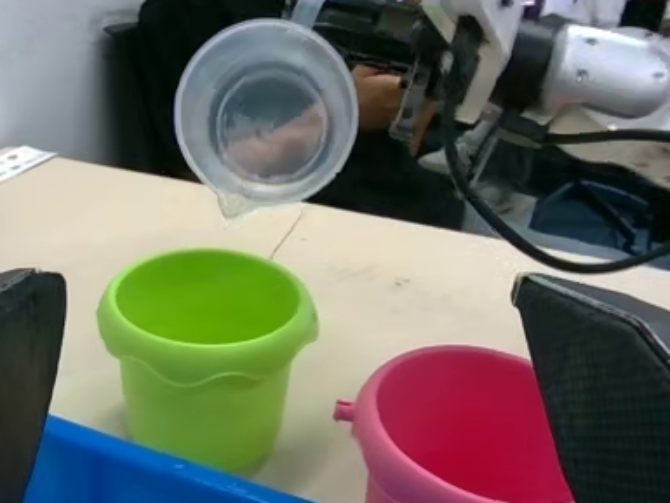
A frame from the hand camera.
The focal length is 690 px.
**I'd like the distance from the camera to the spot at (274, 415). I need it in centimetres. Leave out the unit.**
35.5

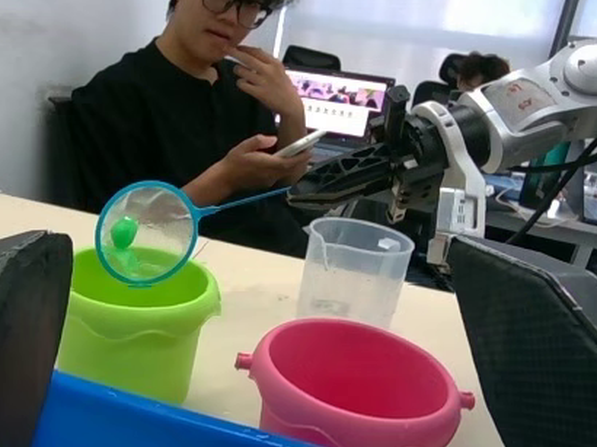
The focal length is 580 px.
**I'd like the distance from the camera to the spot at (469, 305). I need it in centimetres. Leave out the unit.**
9.3

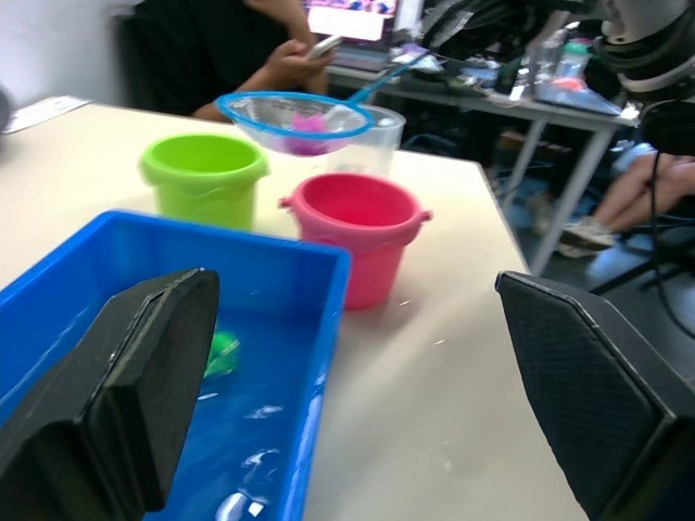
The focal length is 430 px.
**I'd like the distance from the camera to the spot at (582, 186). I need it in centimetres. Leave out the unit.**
130.7

